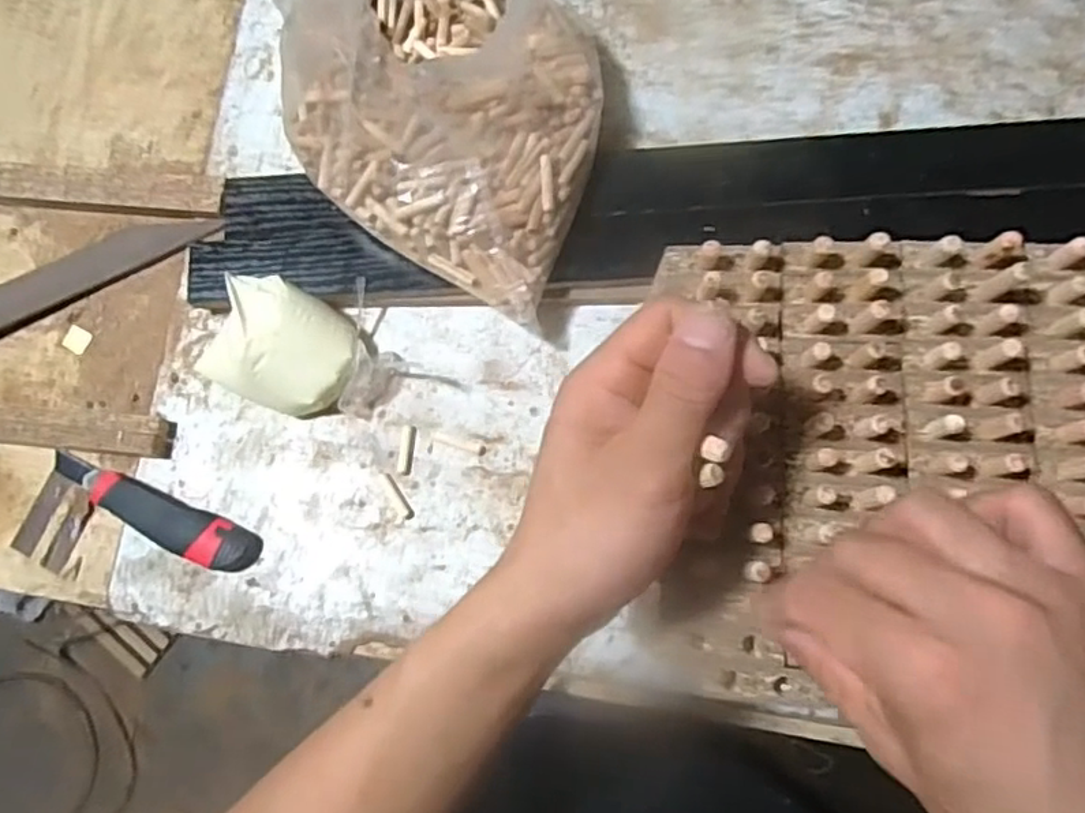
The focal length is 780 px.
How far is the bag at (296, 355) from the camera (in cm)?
60.8
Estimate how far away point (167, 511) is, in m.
0.613
